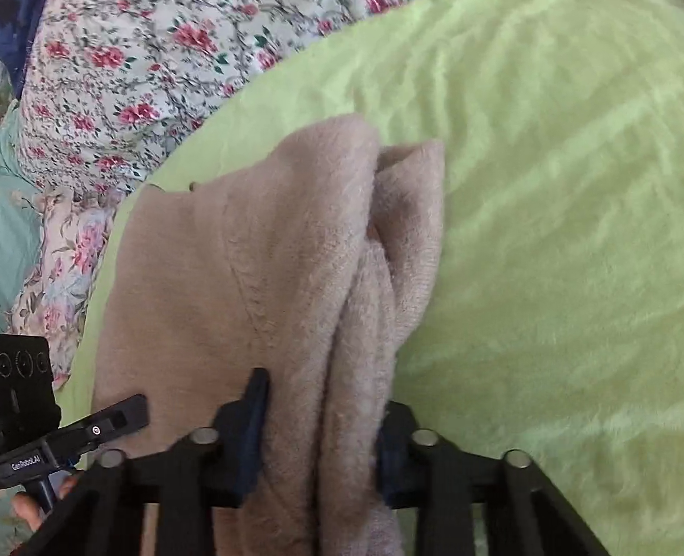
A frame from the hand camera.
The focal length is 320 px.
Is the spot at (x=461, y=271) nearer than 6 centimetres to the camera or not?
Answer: nope
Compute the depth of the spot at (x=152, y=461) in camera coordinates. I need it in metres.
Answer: Roughly 0.063 metres from the viewpoint.
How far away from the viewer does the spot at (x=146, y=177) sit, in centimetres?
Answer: Close to 47.1 centimetres.
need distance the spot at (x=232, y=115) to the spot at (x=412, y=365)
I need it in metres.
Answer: About 0.312 metres, straight-line.
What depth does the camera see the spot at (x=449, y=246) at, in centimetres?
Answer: 12.9 centimetres or so.
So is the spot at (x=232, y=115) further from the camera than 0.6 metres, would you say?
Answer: nope
